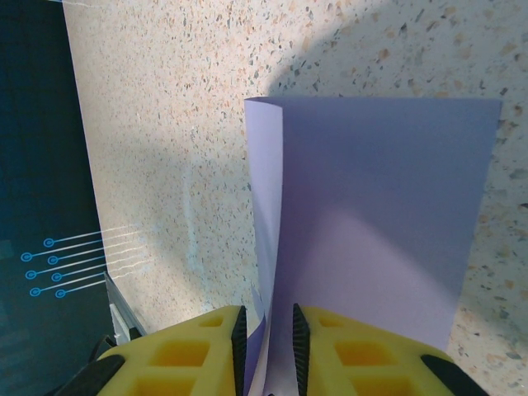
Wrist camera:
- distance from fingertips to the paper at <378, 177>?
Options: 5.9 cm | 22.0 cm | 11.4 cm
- 5.9 cm
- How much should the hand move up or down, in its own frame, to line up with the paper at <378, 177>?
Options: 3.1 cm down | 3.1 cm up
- 3.1 cm up
